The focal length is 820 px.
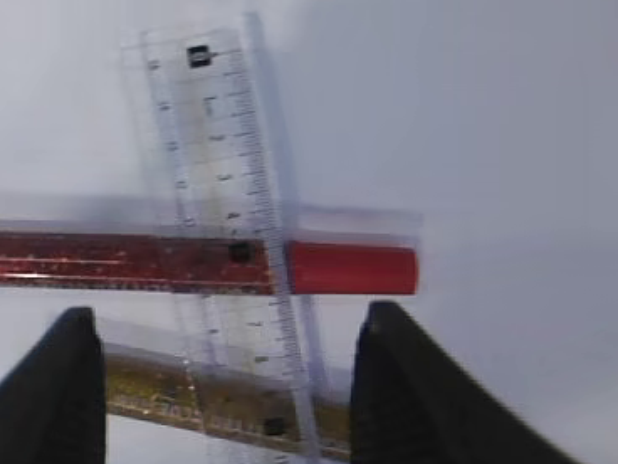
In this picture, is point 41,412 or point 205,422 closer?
point 41,412

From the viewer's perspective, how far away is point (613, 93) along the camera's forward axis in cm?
21.2

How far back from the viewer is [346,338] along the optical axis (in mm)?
229

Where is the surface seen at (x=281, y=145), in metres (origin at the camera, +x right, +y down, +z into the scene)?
(-0.007, -0.022, 0.209)

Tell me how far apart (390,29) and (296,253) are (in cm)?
6.0

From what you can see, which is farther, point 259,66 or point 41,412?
point 259,66

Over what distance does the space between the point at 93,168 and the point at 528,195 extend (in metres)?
0.112

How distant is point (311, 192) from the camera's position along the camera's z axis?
21.4cm

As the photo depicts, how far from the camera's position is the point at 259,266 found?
207 mm

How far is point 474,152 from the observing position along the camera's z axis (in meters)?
0.214

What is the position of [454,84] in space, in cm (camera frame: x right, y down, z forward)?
(3.6, -3.7, 20.8)

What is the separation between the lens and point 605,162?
0.716 feet

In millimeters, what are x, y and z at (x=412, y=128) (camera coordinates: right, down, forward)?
(26, -26, 210)

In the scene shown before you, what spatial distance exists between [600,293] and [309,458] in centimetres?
8.8

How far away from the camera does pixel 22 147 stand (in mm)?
203

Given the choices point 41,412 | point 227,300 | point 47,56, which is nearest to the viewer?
point 41,412

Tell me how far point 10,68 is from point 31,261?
0.048 m

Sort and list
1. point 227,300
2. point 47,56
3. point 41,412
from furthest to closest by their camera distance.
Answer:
point 227,300
point 47,56
point 41,412

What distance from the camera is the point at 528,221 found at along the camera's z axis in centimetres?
22.2

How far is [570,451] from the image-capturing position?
247 mm

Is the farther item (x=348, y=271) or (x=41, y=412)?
(x=348, y=271)

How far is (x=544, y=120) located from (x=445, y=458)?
0.147m

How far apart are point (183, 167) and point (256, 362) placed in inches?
2.24
